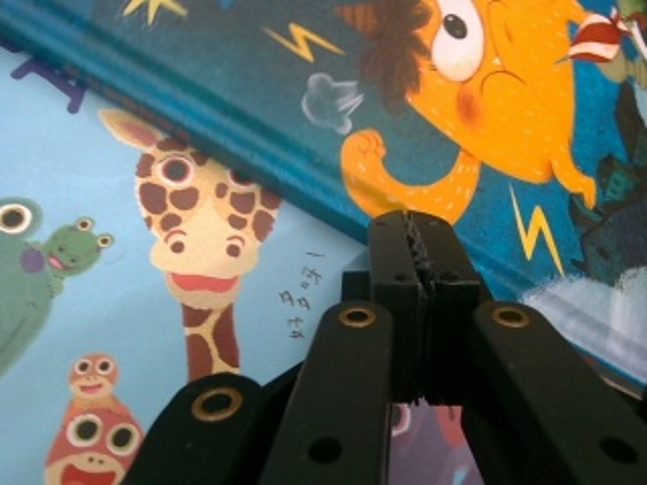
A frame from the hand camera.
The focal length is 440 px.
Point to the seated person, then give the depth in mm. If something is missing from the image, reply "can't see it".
can't see it
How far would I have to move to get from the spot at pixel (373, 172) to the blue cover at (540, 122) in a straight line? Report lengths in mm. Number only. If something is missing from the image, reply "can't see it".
74
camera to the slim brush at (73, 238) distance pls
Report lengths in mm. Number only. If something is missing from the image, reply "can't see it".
can't see it
